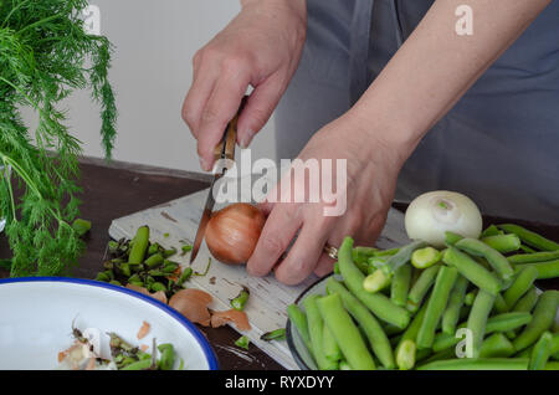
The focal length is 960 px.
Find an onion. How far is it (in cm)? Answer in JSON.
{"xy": [442, 217], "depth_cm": 92.4}
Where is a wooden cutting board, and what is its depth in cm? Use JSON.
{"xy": [234, 277], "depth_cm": 101.4}
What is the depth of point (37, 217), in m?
0.925
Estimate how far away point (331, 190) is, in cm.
96.7
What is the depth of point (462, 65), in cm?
96.0
